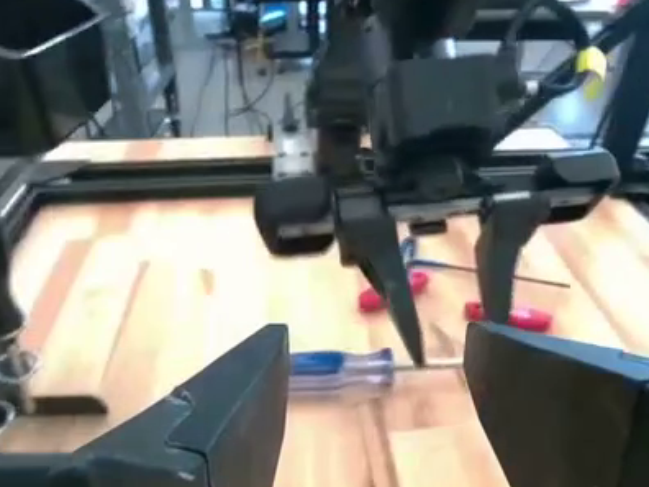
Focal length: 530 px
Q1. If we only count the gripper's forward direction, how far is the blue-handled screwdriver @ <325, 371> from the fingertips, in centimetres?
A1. Around 26.1 centimetres to go.

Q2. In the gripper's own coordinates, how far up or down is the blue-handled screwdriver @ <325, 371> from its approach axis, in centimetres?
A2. Move the gripper 17.1 centimetres down.

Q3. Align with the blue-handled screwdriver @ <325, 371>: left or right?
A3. From what I can see, left.

